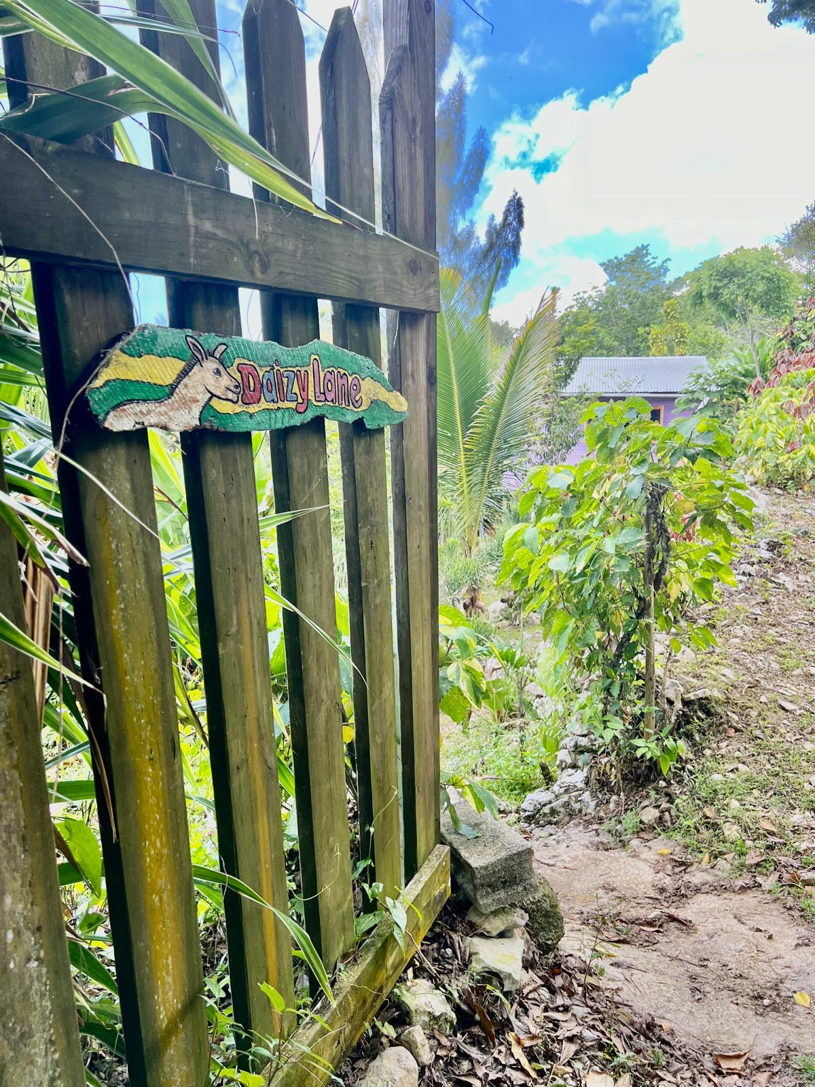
how big is the vertical fence slat at (365, 465) lengthwise Answer: 1.93 m
Judging by the image, how wide do you think the vertical fence slat at (365, 465) is? Answer: 0.09 m
i need the depth for the loose rock at (543, 916) Answer: 2.29 m
Tell me if the stone block at (489, 860) would slide into a 0.5 m opening without touching the sides. Reply YES or NO. Answer: YES
distance from camera to the stone block at (489, 860)? Answer: 2.19 m
